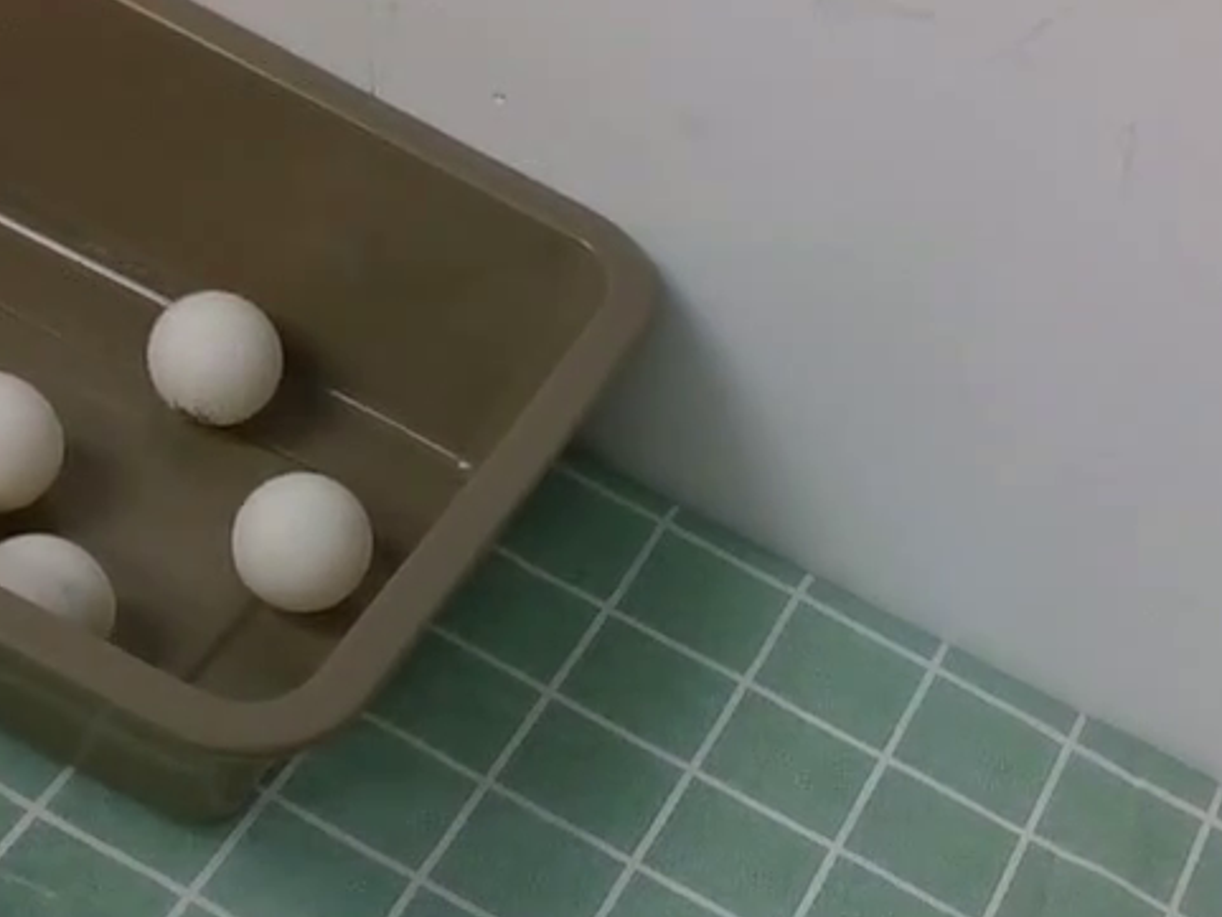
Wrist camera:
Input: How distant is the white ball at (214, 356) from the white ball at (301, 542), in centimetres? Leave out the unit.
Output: 7.8
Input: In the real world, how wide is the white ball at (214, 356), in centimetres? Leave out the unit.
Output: 4.0
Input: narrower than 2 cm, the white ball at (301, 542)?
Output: no
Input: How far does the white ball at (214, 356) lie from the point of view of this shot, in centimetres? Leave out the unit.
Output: 67.8
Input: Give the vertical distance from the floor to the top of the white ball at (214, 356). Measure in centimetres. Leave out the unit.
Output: 4.0
